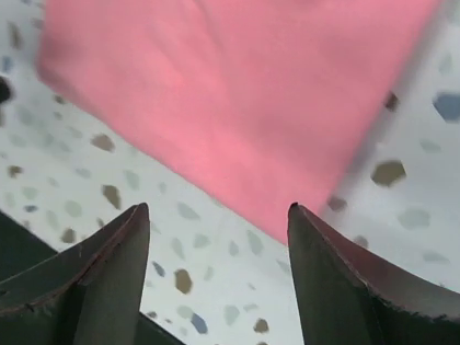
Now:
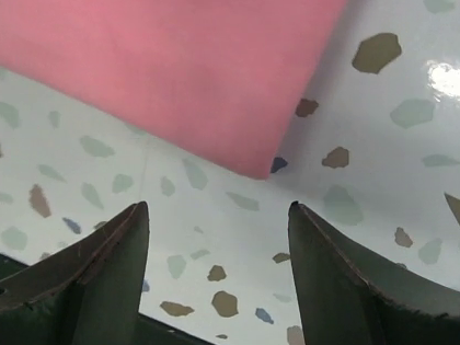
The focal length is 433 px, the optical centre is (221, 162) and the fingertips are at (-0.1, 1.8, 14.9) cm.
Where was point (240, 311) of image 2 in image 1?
out of view
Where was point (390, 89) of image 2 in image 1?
[398, 199]
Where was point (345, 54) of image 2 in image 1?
[367, 170]
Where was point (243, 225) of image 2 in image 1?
[286, 288]
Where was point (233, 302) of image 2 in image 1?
out of view
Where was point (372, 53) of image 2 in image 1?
[386, 173]
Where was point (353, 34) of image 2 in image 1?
[373, 157]
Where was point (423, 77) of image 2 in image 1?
[421, 193]
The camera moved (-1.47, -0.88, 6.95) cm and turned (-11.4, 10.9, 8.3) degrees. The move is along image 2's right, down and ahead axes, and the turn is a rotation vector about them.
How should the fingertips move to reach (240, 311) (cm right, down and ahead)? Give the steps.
Same point in image 1: out of view, so can't triangulate
Depth by eye ~ 22.3 cm
Right of the camera = (x - centre x) * depth / focal length = (240 - 221) * 22.3 / 433 = 1.0 cm
Down from the camera = (y - centre y) * depth / focal length = (311 - 162) * 22.3 / 433 = 7.7 cm
From the fingertips = (right, down, depth) - fingertips = (1.0, 7.7, 22.3) - (-0.1, 1.8, 14.9) = (1.1, 5.9, 7.4) cm
Is that point where the fingertips would close? no
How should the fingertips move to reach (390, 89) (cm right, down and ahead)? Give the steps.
Same point in image 1: (398, 199)
Lens distortion: small
With the camera's turn undone = (398, 199) rotated by (11.4, -10.9, -8.3) degrees = (306, 94)
Disparity in x = 306 - 390 = -84 px
Pixels from centre = 306 - 221 = 85 px
Depth = (focal length * move right - pixels from centre * move ahead) / disparity = (433 * (-1.47) - 85 * 6.95) / (-84) = (-636.51 - 590.75) / (-84) = -1227.26 / (-84) = 14.6 cm
Right of the camera = (x - centre x) * depth / focal length = (390 - 221) * 14.6 / 433 = 5.7 cm
Down from the camera = (y - centre y) * depth / focal length = (89 - 162) * 14.6 / 433 = -2.5 cm
From the fingertips = (right, down, depth) - fingertips = (5.7, -2.5, 14.6) - (-0.1, 1.8, 14.9) = (5.8, -4.3, -0.3) cm
Is that point where the fingertips would close? no
